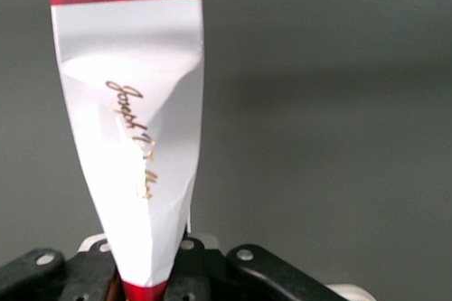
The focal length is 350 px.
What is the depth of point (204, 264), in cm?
10.5
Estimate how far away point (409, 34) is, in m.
0.305
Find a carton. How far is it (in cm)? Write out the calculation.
Position in the image: (133, 106)
Edge pixels: (70, 122), (200, 112)
Size in pixels = sqrt((200 - 70)^2 + (122 - 112)^2) = 130 px
Actual size ≈ 3.7 cm
Distance from the camera = focal length * actual size / size in pixels = 350 * 3.7 / 130 = 10.0 cm
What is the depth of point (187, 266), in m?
0.101
